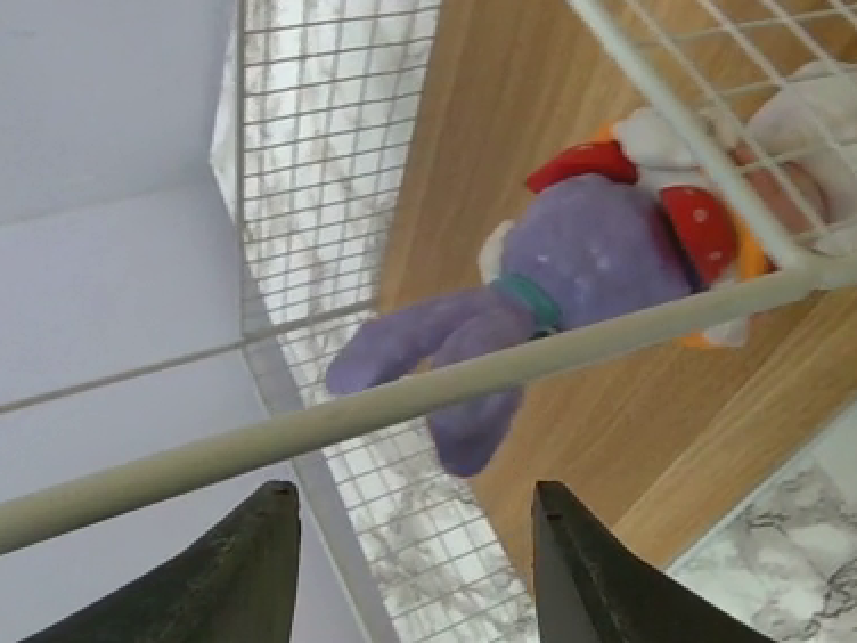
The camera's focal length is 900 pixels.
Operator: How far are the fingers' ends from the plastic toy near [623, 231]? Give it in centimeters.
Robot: Distance is 5.4 cm.
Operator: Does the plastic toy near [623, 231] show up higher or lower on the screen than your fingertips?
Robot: In the picture, the plastic toy near [623, 231] appears higher than the fingertips.
